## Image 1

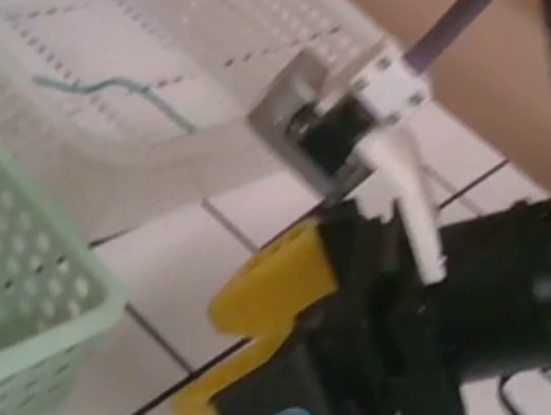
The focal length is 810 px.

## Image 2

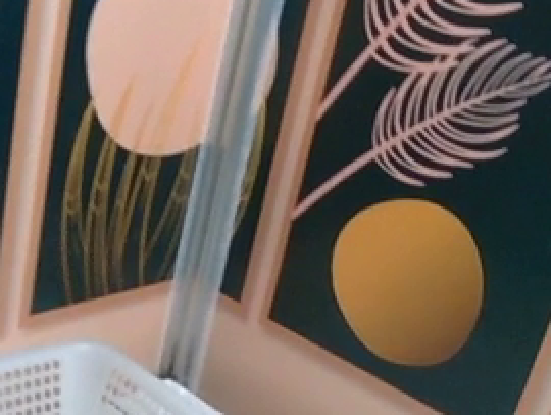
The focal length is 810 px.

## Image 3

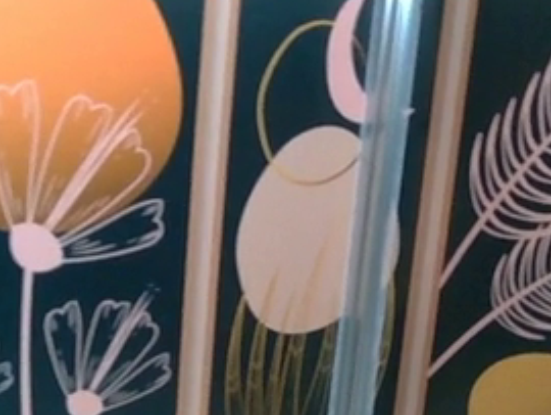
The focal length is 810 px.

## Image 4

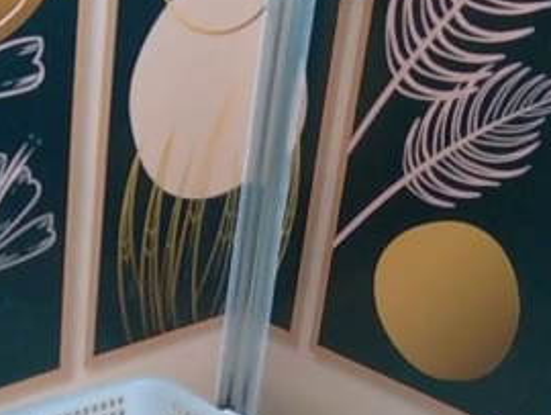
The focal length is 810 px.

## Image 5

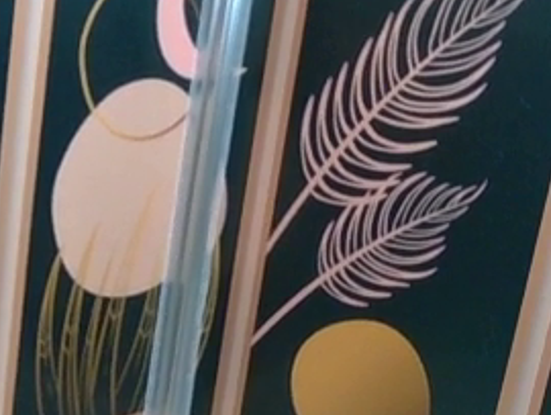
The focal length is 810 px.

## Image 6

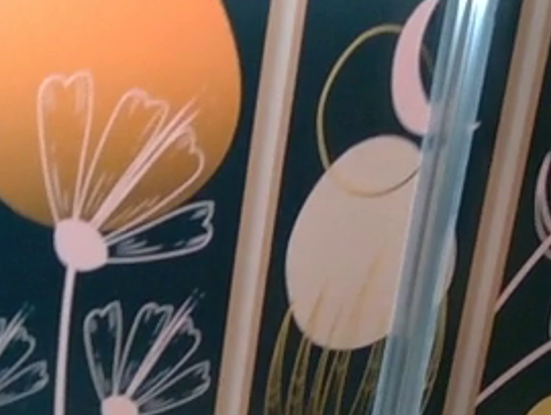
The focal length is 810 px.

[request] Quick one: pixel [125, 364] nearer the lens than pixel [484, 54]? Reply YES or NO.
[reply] YES
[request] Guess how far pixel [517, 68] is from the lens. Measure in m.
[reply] 0.89 meters
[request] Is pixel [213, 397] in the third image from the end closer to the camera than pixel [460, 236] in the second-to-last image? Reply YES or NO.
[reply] NO
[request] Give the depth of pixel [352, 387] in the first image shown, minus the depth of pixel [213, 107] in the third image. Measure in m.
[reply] -0.58 meters
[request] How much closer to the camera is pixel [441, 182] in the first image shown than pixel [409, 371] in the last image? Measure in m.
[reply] 0.34 meters
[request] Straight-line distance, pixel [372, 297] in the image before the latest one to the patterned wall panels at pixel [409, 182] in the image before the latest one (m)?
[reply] 0.13 meters
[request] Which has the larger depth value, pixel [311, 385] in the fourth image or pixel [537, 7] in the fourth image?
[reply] pixel [311, 385] in the fourth image
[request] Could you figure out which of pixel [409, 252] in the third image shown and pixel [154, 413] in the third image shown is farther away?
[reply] pixel [409, 252] in the third image shown
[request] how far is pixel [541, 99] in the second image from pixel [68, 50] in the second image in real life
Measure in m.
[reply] 0.43 meters
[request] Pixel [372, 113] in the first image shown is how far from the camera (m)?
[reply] 0.23 meters
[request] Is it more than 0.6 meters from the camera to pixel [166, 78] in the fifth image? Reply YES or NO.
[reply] YES
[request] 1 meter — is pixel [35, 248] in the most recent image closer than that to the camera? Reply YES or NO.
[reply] YES
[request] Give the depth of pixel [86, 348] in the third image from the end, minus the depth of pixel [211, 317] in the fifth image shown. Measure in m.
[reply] -0.15 meters
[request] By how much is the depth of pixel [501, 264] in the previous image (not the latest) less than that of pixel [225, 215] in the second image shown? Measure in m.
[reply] 0.16 meters
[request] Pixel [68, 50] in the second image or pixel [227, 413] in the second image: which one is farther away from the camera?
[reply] pixel [227, 413] in the second image
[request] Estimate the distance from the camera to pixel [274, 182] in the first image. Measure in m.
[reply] 0.57 meters
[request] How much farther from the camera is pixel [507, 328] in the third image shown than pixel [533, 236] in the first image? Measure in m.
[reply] 0.64 meters
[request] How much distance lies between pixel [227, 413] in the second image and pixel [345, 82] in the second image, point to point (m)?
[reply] 0.43 meters
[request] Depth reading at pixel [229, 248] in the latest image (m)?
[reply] 0.80 meters
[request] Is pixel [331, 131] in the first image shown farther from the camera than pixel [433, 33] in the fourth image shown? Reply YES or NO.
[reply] NO
